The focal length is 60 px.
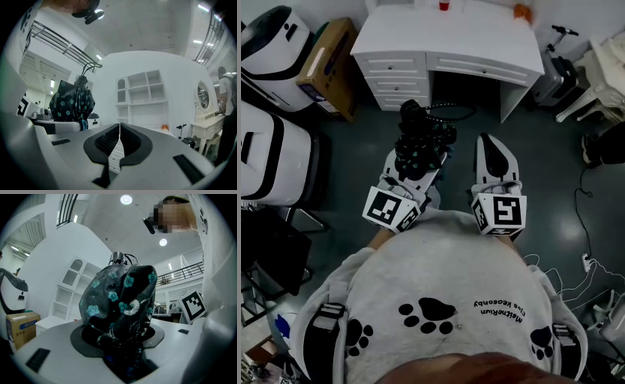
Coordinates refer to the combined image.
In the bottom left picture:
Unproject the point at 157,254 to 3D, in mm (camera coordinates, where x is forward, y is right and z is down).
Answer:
(3346, 3048, -2591)

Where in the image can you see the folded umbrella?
(122, 302)

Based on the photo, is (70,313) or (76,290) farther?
(76,290)

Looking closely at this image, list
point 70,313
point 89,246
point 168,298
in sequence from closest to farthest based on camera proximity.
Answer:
point 70,313
point 89,246
point 168,298

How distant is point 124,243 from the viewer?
3231 mm

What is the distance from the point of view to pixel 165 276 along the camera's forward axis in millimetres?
3419

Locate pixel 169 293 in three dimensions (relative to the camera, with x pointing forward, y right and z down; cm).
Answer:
(277.2, 326.2, 36.4)

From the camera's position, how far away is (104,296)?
0.224ft

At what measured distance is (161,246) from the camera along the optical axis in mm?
2688

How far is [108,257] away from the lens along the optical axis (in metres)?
1.786

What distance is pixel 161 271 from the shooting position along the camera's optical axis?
3.690m

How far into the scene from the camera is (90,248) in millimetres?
1404

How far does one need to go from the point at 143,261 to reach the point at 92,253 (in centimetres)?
438.1

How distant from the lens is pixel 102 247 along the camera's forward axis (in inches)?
67.80

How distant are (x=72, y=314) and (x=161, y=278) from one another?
5189 millimetres

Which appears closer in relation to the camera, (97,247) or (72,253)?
(72,253)

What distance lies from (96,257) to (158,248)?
13.722 ft

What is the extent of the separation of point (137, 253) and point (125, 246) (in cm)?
112.1
